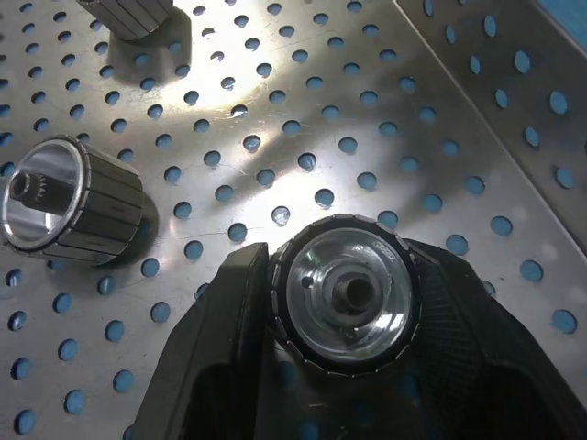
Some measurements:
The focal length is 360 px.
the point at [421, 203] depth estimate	113 mm
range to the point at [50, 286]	118 mm
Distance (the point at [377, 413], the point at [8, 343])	116 mm
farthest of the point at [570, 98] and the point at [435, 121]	the point at [435, 121]
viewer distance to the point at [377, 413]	93 mm
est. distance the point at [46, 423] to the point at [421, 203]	131 mm
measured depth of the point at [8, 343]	113 mm
